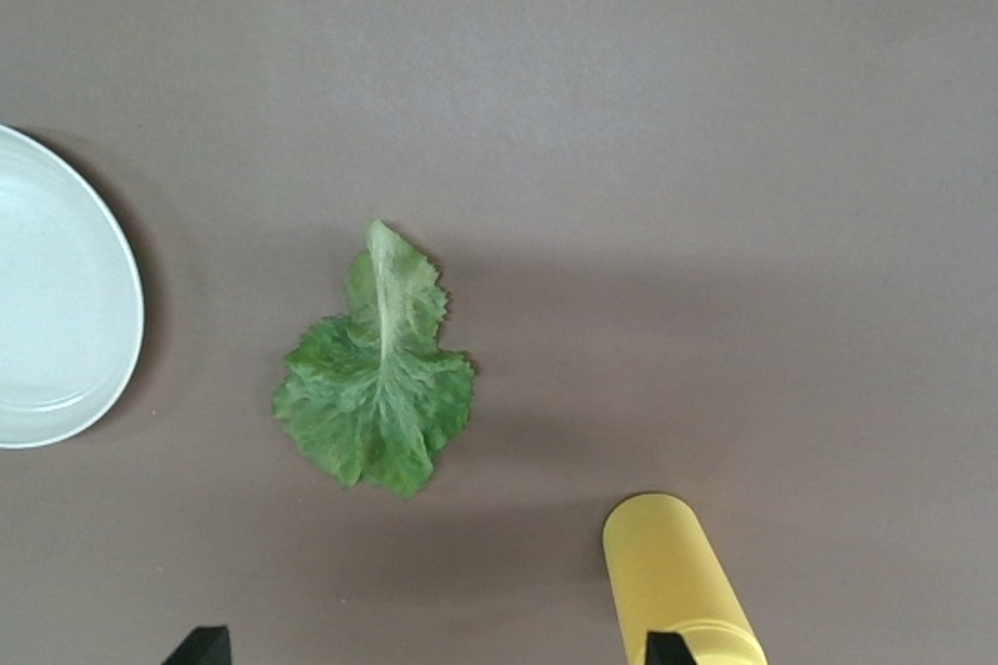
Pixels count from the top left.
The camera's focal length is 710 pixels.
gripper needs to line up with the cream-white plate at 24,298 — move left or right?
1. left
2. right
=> 1
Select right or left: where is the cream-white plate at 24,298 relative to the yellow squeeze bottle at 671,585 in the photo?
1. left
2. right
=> 1
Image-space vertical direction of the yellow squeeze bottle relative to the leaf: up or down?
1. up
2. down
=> 2
